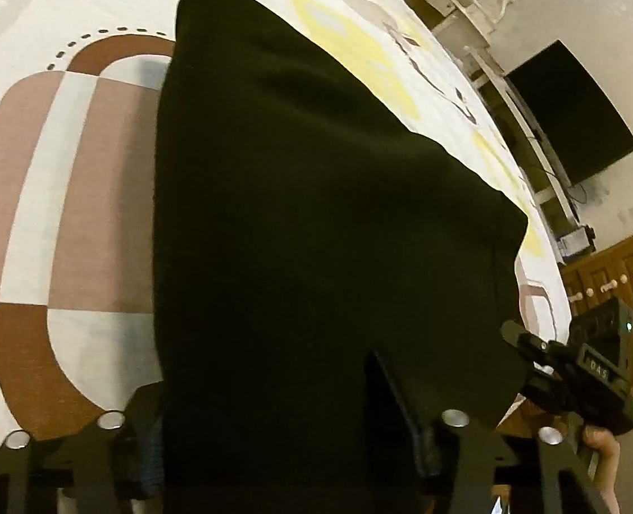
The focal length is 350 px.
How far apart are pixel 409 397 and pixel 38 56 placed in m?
0.22

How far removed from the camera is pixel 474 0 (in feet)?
6.07

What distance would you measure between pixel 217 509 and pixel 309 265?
8.5cm

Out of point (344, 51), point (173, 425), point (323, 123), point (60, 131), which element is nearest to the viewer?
point (173, 425)

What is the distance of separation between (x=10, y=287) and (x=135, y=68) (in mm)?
131

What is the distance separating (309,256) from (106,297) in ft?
0.24

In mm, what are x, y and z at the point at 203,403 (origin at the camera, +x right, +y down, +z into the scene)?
(-31, 41, 85)

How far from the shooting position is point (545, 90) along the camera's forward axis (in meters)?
1.52

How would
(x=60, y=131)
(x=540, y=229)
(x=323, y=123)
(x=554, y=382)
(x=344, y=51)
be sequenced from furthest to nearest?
1. (x=540, y=229)
2. (x=344, y=51)
3. (x=554, y=382)
4. (x=323, y=123)
5. (x=60, y=131)

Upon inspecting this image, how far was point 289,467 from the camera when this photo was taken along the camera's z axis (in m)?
0.09

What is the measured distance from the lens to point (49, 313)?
8.4cm

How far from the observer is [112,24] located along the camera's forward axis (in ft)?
0.48

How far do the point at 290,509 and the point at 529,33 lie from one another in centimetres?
274.5

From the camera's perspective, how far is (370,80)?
1.130ft

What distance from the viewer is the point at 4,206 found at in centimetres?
8.3

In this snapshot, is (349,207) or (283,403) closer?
(283,403)

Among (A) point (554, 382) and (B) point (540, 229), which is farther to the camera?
(B) point (540, 229)

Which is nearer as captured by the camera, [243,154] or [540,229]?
[243,154]

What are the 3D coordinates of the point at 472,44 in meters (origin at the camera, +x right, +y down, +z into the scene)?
(1.125, -1.467, 1.884)

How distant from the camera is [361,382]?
114mm

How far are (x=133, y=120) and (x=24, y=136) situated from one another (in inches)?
2.07

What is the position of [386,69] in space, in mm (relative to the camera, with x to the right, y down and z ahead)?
(98, -248, 404)

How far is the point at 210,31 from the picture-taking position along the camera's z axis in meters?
0.13
